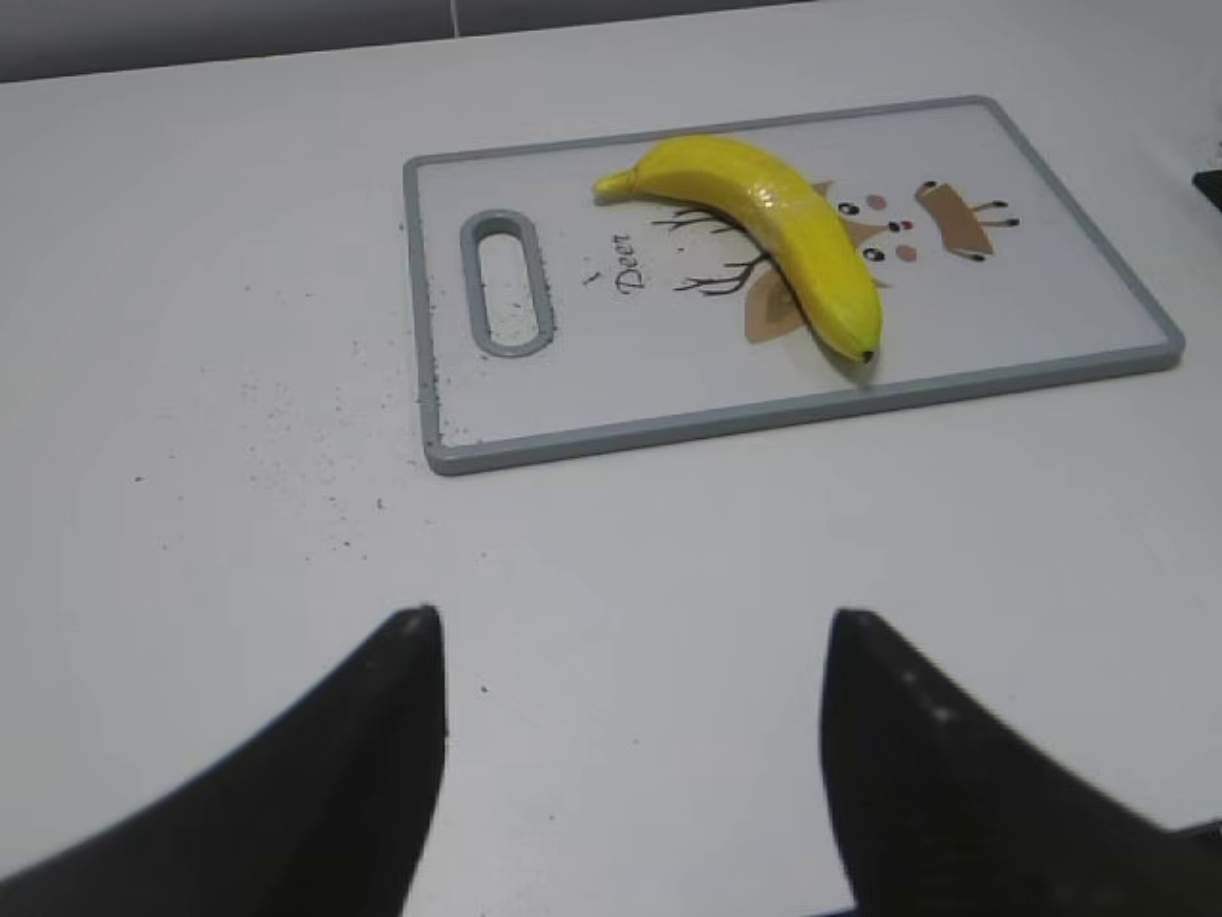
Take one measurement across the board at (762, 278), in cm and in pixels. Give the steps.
Physical span ~ 35.5 cm
Endpoints: (413, 317), (1106, 241)
Apparent span = sqrt((1106 - 413)**2 + (317 - 241)**2) = 697 px
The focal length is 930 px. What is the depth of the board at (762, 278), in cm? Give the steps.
Distance from the camera = focal length * physical span / apparent span = 930 * 35.5 / 697 = 47.4 cm
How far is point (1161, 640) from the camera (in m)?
0.355
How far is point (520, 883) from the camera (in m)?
0.308
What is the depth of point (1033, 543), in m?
0.382
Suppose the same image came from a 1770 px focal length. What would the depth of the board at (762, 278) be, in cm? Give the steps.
Distance from the camera = focal length * physical span / apparent span = 1770 * 35.5 / 697 = 90.2 cm
